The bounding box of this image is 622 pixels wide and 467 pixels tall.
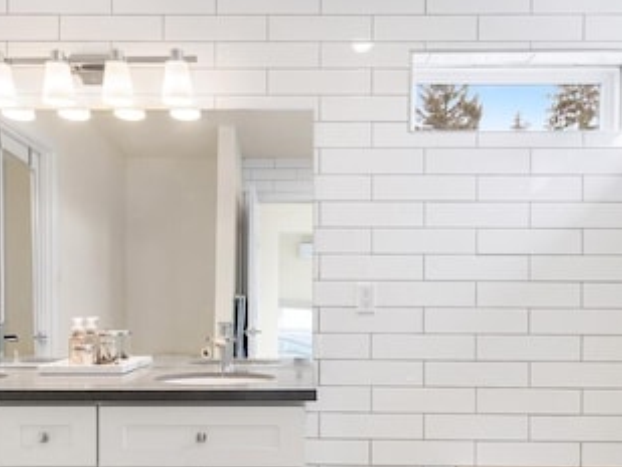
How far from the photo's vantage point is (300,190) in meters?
2.72

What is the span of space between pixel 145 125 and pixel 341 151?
0.73 m

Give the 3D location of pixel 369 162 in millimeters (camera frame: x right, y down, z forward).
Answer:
(213, -257, 2731)

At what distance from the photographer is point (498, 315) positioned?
2.69 meters

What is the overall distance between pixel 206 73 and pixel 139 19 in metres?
0.31

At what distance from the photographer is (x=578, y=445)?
2660 mm

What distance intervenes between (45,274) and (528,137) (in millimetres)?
1864

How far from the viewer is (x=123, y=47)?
2.75 m

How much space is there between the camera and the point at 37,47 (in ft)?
9.02

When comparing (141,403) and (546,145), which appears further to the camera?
(546,145)

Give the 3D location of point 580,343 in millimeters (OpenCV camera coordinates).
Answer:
(992, 407, 2684)

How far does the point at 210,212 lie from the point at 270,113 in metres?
0.42

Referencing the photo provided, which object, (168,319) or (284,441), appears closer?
(284,441)

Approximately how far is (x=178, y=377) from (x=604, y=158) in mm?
1725

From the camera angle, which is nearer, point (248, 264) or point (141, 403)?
point (141, 403)

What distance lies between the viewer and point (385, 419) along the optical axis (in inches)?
104

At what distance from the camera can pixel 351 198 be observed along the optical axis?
8.92ft

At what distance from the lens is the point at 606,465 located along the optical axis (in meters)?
2.65

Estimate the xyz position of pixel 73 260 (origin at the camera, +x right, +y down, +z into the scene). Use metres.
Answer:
(-0.89, 0.11, 2.73)

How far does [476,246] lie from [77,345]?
1.49m

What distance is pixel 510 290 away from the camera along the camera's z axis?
2692mm
